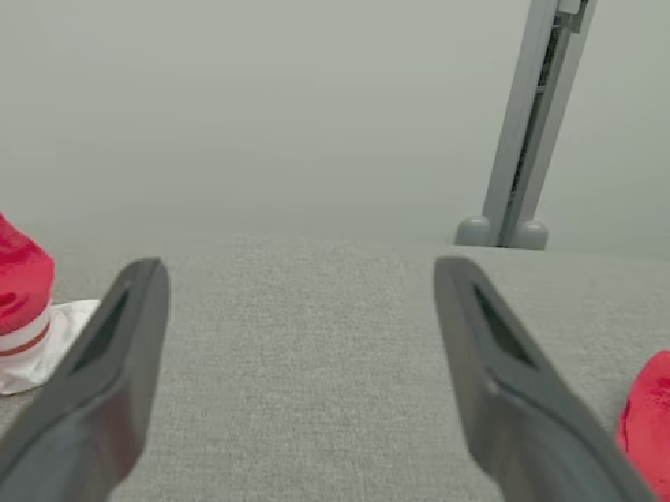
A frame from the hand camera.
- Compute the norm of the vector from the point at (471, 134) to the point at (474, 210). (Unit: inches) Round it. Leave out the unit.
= 4
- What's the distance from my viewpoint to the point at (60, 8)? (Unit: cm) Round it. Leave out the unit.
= 67
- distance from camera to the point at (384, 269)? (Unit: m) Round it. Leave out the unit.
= 0.43
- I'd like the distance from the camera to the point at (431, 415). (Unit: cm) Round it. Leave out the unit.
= 30
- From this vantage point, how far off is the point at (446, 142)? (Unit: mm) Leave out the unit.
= 772
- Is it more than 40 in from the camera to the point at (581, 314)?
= no
